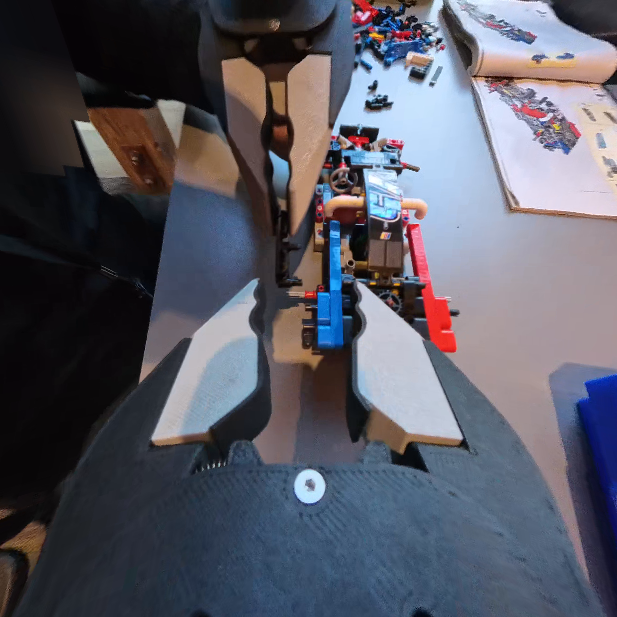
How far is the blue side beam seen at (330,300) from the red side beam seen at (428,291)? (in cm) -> 6.9 cm
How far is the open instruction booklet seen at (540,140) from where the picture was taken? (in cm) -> 32.1 cm
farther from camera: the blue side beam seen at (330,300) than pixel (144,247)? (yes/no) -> no
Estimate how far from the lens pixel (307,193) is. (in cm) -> 15.7 cm
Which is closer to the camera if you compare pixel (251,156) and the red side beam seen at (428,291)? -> pixel (251,156)
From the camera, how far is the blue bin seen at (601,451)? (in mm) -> 169 mm
